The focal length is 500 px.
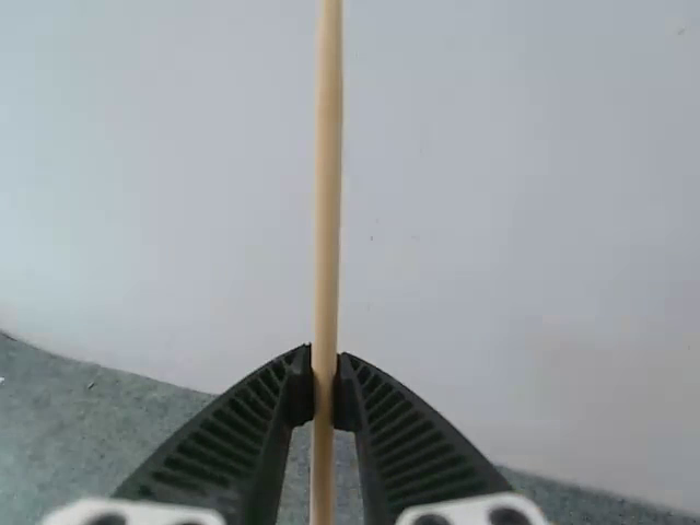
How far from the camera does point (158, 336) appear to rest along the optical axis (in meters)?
0.470

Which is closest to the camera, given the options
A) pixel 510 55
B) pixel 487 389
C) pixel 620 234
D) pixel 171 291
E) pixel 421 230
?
pixel 510 55

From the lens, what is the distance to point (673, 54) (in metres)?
0.235

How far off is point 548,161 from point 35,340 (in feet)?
1.783

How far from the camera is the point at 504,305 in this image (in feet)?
1.103

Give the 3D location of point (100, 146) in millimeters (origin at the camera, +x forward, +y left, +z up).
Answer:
(362, 178, 80)

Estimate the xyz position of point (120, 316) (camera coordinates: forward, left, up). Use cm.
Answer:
(47.2, 21.3, -5.7)

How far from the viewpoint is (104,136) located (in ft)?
1.166

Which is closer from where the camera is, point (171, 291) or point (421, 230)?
point (421, 230)

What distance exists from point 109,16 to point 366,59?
0.161 m

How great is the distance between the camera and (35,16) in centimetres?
31.8

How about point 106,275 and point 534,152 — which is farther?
point 106,275

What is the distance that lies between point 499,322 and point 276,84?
0.214 m

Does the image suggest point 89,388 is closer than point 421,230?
No

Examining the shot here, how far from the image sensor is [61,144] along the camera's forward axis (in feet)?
1.219

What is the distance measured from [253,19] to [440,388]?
0.293 metres

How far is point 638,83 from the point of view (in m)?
0.250

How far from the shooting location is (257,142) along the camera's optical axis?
320 millimetres

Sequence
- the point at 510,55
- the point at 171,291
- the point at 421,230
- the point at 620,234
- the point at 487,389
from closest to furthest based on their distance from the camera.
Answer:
the point at 510,55 → the point at 620,234 → the point at 421,230 → the point at 487,389 → the point at 171,291

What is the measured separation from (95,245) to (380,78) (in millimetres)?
289

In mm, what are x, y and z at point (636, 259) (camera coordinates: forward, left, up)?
(290, -168, -2)

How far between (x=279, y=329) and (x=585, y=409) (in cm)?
23.7

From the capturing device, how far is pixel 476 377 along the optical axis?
37.6 cm
